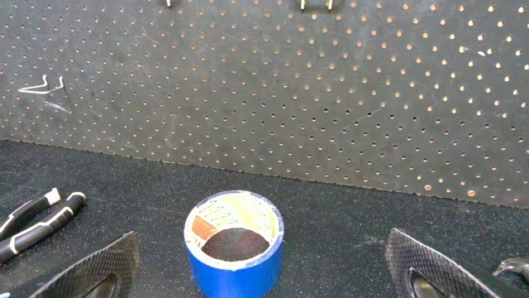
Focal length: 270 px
### how far is the blue tape roll near <234, 245> off the gripper centerline, left or right?
Approximately 0.038 meters left.

### Would the hand remain short of the blue tape roll near <234, 245> following a 0.046 meters forward move along its axis? Yes or no?
Yes

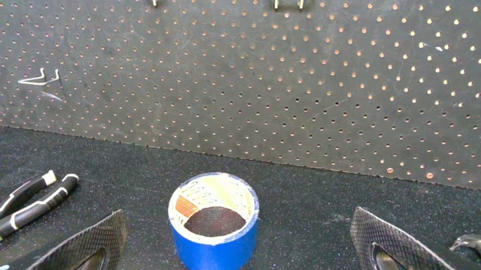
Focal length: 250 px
### how far is the tape roll near <214, 224> off the gripper centerline, left or right?
Approximately 0.036 meters left.

### Would the hand remain short of the tape roll near <214, 224> following a 0.044 meters forward move along its axis? Yes or no?
Yes

